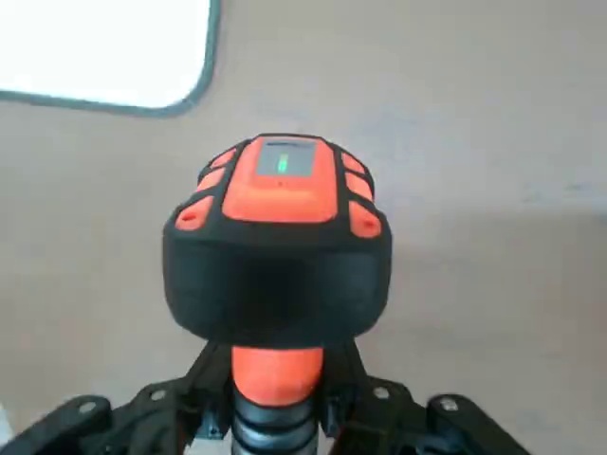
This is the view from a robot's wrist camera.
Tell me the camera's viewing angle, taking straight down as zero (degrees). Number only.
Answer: 5
